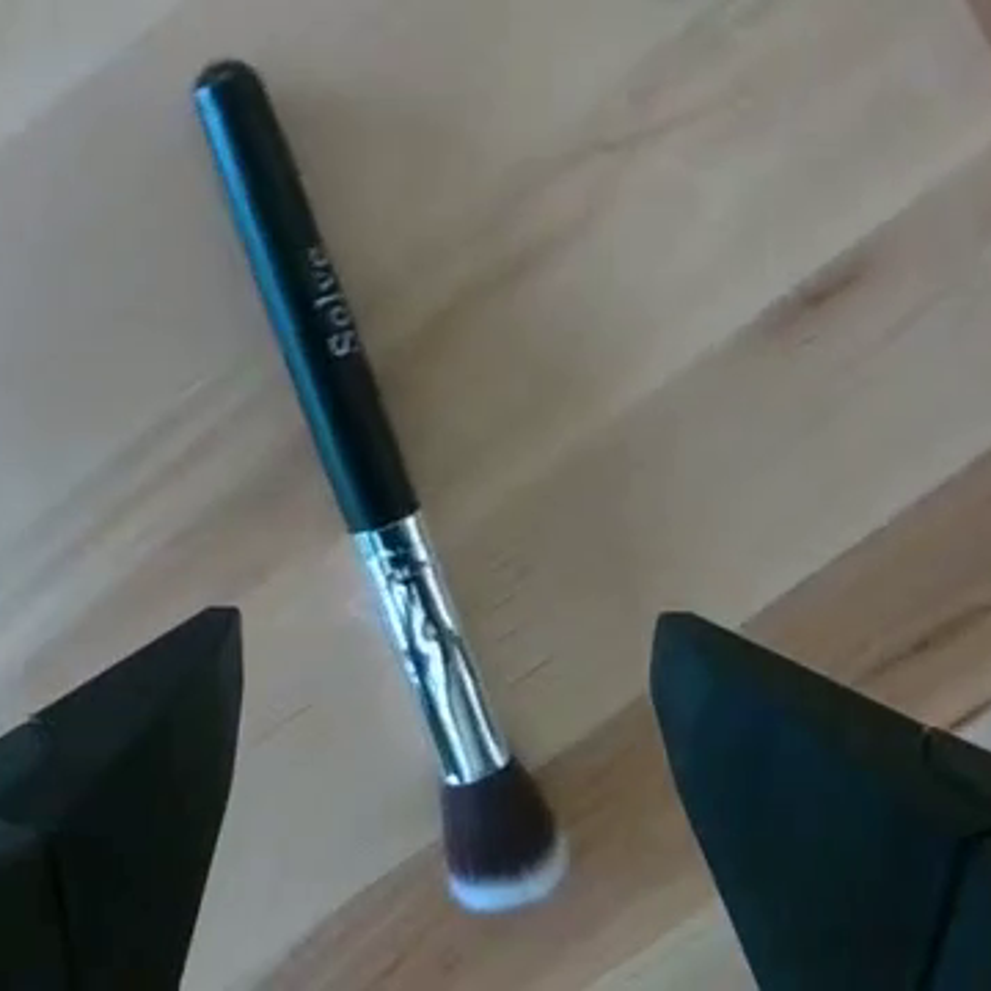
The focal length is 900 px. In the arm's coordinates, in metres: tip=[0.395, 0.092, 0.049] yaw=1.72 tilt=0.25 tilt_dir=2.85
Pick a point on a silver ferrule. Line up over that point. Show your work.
Silver ferrule: pixel (397, 554)
Where the gripper would land: (426, 602)
Offset right in the picture ≈ -0.005 m
Offset up in the picture ≈ 0.008 m
Picture right, in the arm's axes = (cos(yaw), sin(yaw)) = (cos(1.72), sin(1.72)) = (-0.149, 0.989)
Picture up, in the arm's axes = (-sin(yaw), cos(yaw)) = (-0.989, -0.149)
Move = offset right × picture right + offset up × picture up = -0.005 × (-0.149, 0.989) + 0.008 × (-0.989, -0.149) = (-0.007, -0.006) m
New position = tip + move = (0.395, 0.092) + (-0.007, -0.006) = (0.388, 0.086) m
Distance to move = √((-0.007)² + (-0.006)²) = 0.009 m
Lined up before moving (within 0.02 m)? 0.009 < 0.02, so yes
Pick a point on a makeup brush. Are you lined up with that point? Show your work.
Makeup brush: pixel (502, 840)
Where the gripper would land: (426, 602)
Offset right in the picture ≈ 0.013 m
Offset up in the picture ≈ -0.041 m
Picture right, in the arm's axes = (cos(yaw), sin(yaw)) = (cos(1.72), sin(1.72)) = (-0.149, 0.989)
Picture up, in the arm's axes = (-sin(yaw), cos(yaw)) = (-0.989, -0.149)
Move = offset right × picture right + offset up × picture up = 0.013 × (-0.149, 0.989) + (-0.041) × (-0.989, -0.149) = (0.039, 0.019) m
New position = tip + move = (0.395, 0.092) + (0.039, 0.019) = (0.434, 0.111) m
Distance to move = √(0.039² + 0.019²) = 0.043 m
Lined up (within 0.02 m)? 0.043 ≥ 0.02, so no
